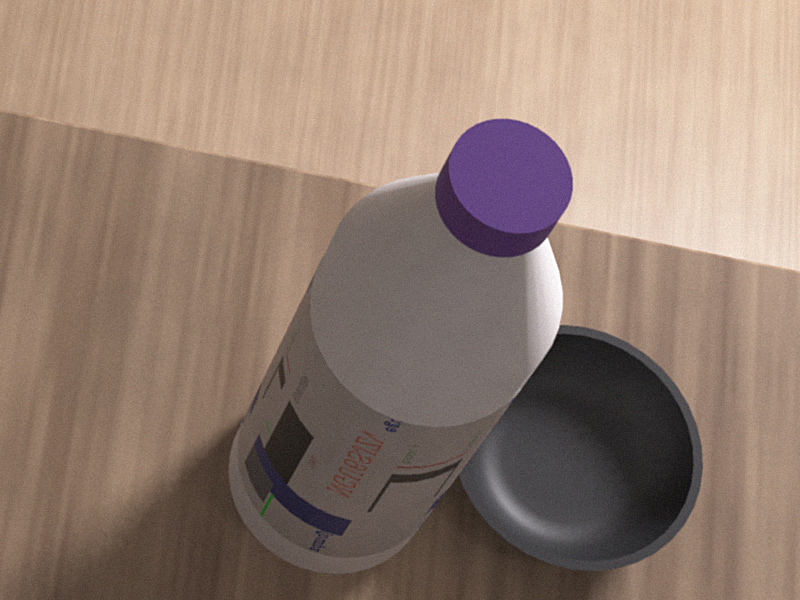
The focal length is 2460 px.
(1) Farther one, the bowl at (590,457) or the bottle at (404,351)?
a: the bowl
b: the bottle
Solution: a
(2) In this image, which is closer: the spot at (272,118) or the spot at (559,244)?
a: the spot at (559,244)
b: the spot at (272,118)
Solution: a
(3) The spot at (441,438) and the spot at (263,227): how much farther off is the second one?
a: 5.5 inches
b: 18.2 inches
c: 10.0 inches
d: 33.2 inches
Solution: a
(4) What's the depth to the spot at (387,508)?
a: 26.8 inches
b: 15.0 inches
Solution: a
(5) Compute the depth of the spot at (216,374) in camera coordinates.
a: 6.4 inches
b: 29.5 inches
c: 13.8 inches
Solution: b
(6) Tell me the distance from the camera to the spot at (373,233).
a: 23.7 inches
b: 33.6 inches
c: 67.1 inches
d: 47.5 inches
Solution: a
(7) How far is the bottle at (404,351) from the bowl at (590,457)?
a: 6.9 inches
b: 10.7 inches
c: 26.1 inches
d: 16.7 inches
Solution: a
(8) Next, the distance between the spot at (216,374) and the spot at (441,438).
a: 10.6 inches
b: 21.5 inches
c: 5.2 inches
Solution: c
